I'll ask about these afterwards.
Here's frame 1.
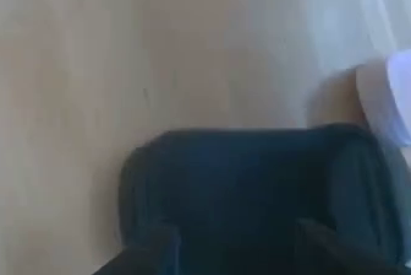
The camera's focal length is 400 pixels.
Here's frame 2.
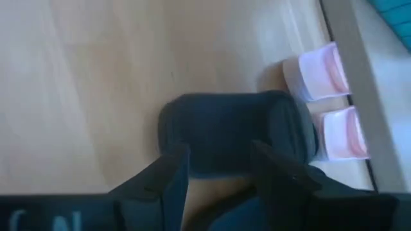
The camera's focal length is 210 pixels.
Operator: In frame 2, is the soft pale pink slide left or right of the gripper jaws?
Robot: right
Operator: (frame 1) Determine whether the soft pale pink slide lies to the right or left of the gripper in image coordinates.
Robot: right
